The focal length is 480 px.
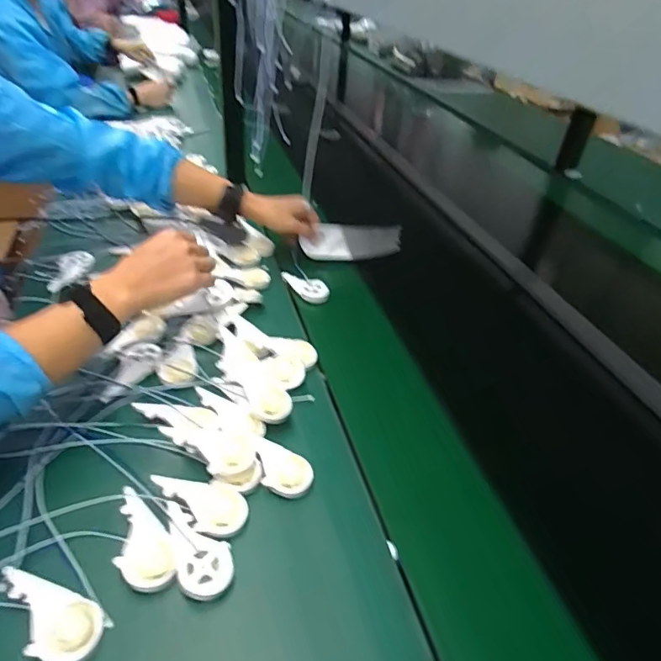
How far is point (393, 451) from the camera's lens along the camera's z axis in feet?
2.561

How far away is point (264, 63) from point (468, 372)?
0.550 meters

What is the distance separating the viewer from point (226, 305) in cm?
68.3

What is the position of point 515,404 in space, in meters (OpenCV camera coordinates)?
(0.294, 0.117, 0.772)

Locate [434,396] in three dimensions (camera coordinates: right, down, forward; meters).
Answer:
(0.170, 0.108, 0.795)

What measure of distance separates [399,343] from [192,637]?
1.715 feet

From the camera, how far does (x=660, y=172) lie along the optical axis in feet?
3.925

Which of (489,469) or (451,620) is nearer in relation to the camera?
(451,620)

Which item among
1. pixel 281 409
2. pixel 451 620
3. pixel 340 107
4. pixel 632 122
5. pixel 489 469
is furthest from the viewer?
pixel 632 122

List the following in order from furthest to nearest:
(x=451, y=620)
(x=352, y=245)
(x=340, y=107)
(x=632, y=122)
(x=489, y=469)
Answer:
(x=632, y=122) → (x=340, y=107) → (x=352, y=245) → (x=489, y=469) → (x=451, y=620)

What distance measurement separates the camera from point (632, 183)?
1238 mm

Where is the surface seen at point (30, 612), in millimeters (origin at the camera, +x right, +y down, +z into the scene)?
(-232, 218, 374)

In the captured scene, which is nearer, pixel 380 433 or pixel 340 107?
pixel 380 433

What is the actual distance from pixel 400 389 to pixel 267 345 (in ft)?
0.898

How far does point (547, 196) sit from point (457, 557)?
1.077 m

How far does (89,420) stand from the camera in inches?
21.27

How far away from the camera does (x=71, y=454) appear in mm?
499

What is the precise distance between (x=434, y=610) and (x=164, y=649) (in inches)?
16.91

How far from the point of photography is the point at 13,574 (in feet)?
1.265

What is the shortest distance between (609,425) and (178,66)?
191.1 centimetres

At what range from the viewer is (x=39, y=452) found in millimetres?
497

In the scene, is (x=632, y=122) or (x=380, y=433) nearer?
(x=380, y=433)

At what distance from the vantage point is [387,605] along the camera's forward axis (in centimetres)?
41.5
